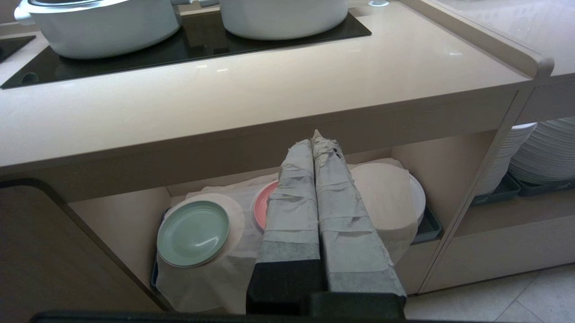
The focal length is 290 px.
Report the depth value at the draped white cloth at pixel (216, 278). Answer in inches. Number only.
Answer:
28.1
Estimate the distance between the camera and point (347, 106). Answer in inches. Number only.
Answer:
16.7
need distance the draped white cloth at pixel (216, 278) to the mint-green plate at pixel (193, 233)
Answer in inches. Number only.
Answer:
5.2
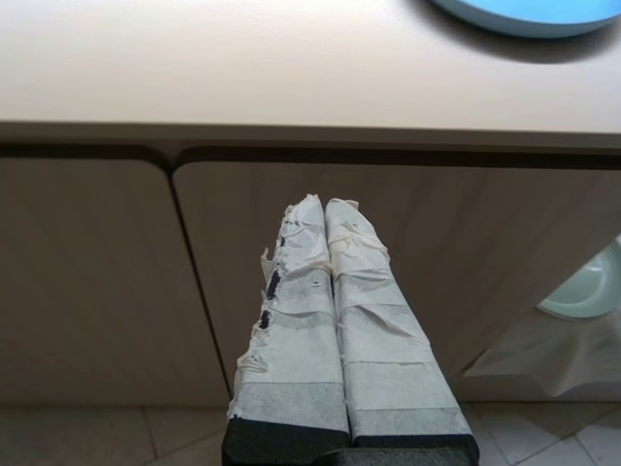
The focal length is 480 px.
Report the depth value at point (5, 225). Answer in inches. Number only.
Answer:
16.0
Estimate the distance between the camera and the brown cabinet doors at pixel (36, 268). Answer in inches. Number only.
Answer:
18.5
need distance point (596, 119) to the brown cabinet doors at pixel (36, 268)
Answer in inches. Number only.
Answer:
20.1
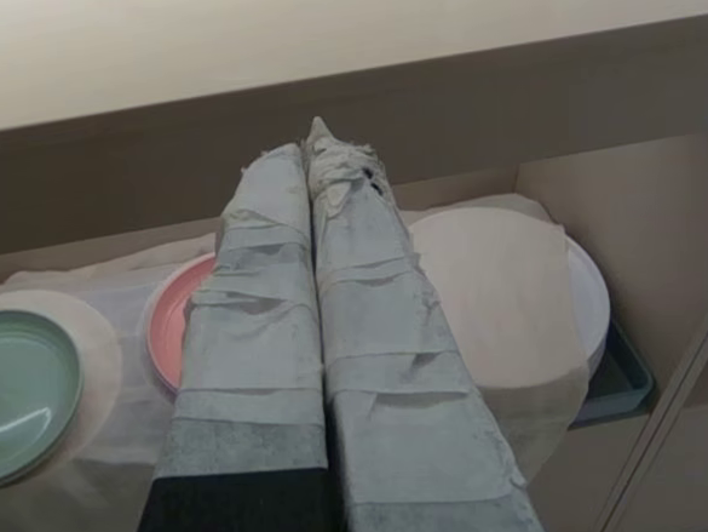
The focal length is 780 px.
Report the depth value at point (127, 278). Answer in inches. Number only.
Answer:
34.0
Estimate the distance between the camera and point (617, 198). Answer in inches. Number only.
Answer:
32.4
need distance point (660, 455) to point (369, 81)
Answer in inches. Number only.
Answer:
26.3
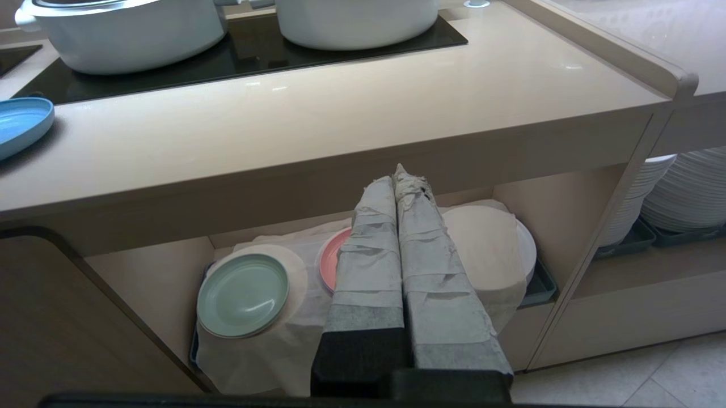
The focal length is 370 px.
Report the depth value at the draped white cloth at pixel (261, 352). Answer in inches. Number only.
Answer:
27.9
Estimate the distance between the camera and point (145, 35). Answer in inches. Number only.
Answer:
23.3
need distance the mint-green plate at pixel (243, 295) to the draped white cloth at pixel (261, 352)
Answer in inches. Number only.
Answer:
4.8
